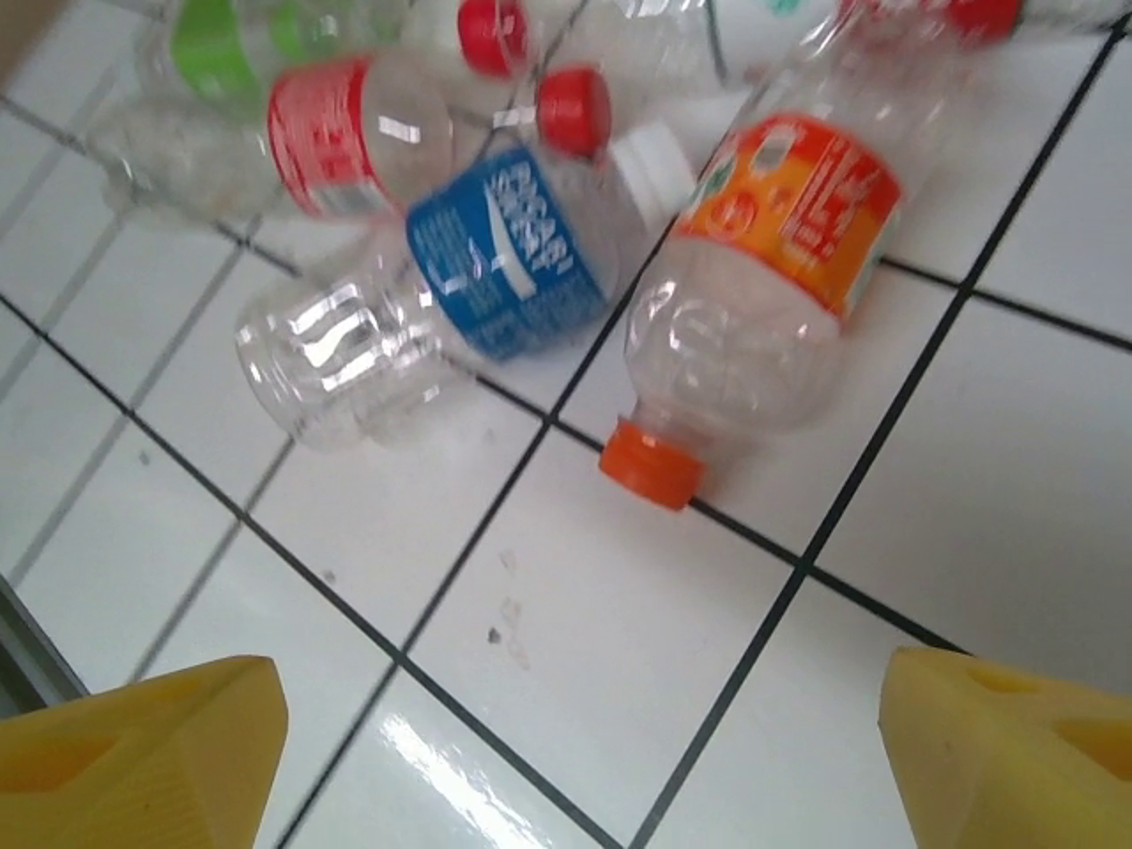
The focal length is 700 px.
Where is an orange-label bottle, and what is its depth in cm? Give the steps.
Location: (796, 195)
Opposite edges: (714, 158), (881, 244)
Size in pixels = √((881 − 714)² + (244 − 158)²) = 188 px
Actual size ≈ 5.3 cm
Distance from the camera = focal length × actual size ÷ size in pixels = 700 × 5.3 ÷ 188 = 19.7 cm
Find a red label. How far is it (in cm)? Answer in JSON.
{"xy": [315, 131], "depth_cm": 25.8}
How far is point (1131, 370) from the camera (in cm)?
19.3
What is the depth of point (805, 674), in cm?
19.9
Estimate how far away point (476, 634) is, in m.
0.238
